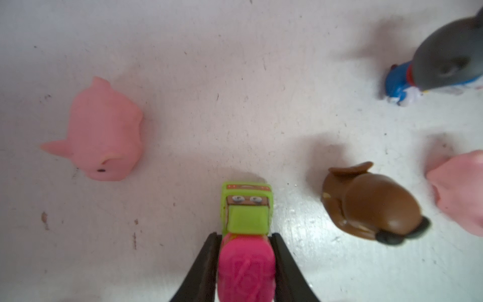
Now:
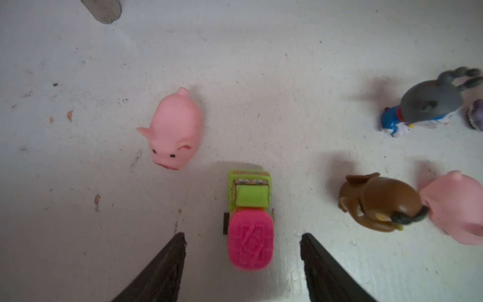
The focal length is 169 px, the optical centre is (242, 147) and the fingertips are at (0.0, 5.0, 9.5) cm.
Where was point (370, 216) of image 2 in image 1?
[353, 225]
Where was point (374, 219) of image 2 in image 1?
[358, 228]
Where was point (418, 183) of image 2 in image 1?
[426, 164]
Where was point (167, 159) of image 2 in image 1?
[97, 174]
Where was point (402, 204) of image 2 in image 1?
[394, 219]
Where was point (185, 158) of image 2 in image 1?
[124, 167]
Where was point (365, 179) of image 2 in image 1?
[352, 173]
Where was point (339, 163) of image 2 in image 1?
[324, 149]
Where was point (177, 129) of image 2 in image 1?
[98, 138]
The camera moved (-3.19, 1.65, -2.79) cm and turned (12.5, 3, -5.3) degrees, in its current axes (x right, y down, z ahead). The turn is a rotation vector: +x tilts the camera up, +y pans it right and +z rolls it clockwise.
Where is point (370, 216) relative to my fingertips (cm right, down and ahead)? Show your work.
Match in image 1: (353, 225)
Lens distortion: small
Corrected for the turn = (353, 225) rotated by (-12.5, -3, 5.3) degrees = (345, 283)
Shift in y = 283 - 216 = 67 px
Pixels from centre = 283 - 147 = 136 px
Depth = (focal length · move down - pixels from centre · move ahead) / shift = (169 · 1.65 - 136 · (-2.79)) / 67 = (278.85 - (-379.44)) / 67 = 658.29 / 67 = 9.8 cm
Right of the camera ≈ 7.4 cm
Down from the camera ≈ 3.7 cm
Offset = (right, down, depth) - fingertips = (7.4, 3.7, 9.8) - (0.0, 5.0, 9.5) = (7.4, -1.3, 0.3) cm
Between the fingers? no
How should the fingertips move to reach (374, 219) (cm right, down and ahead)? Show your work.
Match in image 1: (358, 228)
Lens distortion: small
Corrected for the turn = (358, 228) rotated by (-12.5, -3, 5.3) degrees = (351, 287)
Shift in y = 287 - 219 = 68 px
Pixels from centre = 287 - 147 = 140 px
Depth = (focal length · move down - pixels from centre · move ahead) / shift = (169 · 1.65 - 140 · (-2.79)) / 68 = (278.85 - (-390.6)) / 68 = 669.45 / 68 = 9.8 cm
Right of the camera ≈ 7.7 cm
Down from the camera ≈ 3.9 cm
Offset = (right, down, depth) - fingertips = (7.7, 3.9, 9.8) - (0.0, 5.0, 9.5) = (7.7, -1.1, 0.3) cm
Between the fingers? no
